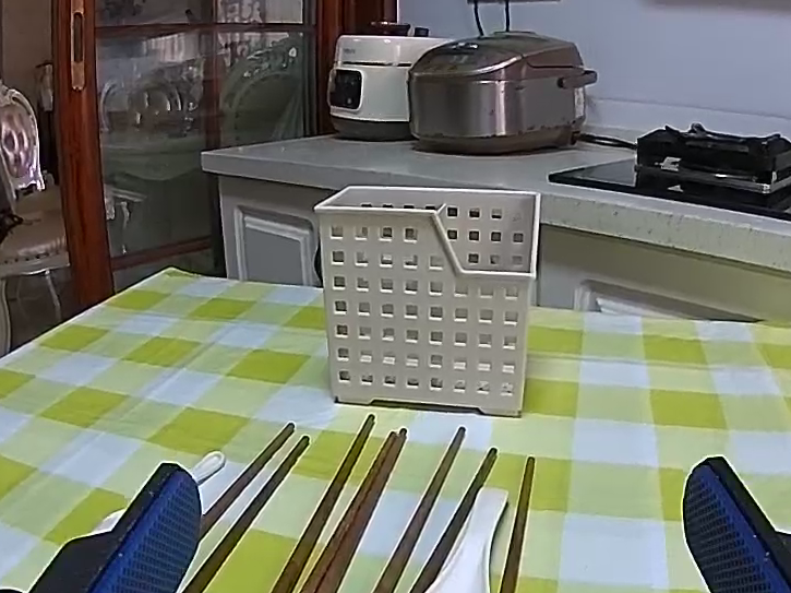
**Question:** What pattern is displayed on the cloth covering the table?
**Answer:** The cloth displays a checked pattern.

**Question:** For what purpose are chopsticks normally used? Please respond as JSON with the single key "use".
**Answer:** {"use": "picking up and eating food"}

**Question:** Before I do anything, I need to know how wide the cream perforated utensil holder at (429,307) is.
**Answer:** about 0.145 metres

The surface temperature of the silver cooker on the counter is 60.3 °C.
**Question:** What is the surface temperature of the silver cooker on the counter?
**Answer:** 60.3 °C

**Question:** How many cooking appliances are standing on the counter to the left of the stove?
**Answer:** There are two cooking appliances standing there.

